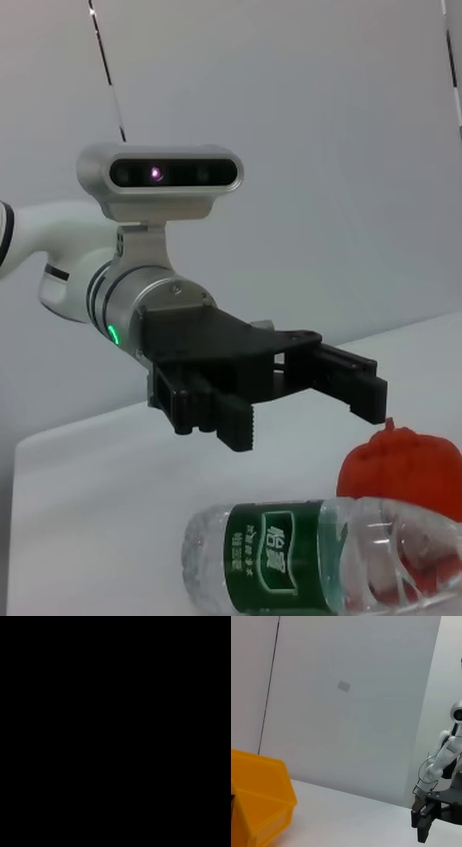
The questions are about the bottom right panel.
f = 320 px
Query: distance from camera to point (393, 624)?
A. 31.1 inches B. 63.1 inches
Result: A.
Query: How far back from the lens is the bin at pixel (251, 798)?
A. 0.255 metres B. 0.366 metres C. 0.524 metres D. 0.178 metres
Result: C.
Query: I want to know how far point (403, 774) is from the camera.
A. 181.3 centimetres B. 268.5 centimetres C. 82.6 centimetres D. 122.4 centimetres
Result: C.
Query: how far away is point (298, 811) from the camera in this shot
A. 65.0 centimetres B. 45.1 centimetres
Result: A.
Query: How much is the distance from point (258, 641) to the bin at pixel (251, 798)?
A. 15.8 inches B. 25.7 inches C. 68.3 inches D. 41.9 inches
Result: A.
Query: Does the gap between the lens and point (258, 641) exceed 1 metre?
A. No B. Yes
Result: A.
